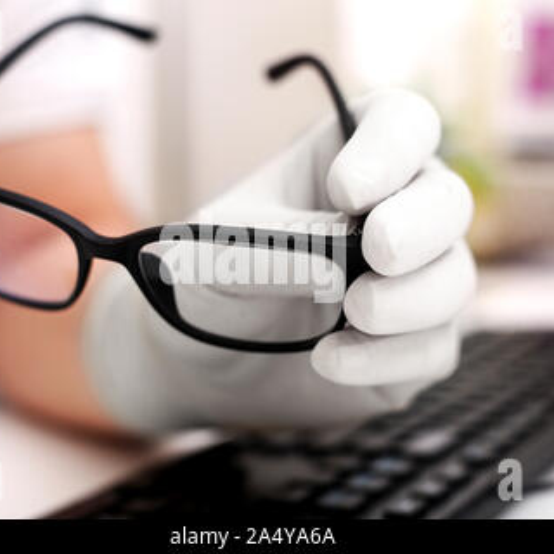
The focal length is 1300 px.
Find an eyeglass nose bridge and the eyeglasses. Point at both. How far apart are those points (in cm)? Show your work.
Eyeglass nose bridge: at (118, 246), depth ≈ 34.8 cm
Eyeglasses: at (158, 260), depth ≈ 35.2 cm
Offset in the image plane ≈ 1.1 cm
Depth offset = 35.2 - 34.8 = 0.4 cm
Total distance = sqrt(offset in the image plane^2 + depth offset^2) = sqrt(1.1^2 + 0.4^2) = 1.2 cm
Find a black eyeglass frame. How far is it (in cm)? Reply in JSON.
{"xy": [127, 243], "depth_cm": 34.6}
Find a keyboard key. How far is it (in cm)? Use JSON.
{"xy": [341, 499], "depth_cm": 37.6}
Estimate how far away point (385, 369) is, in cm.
36.5
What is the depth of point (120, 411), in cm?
47.4
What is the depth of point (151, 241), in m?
0.343
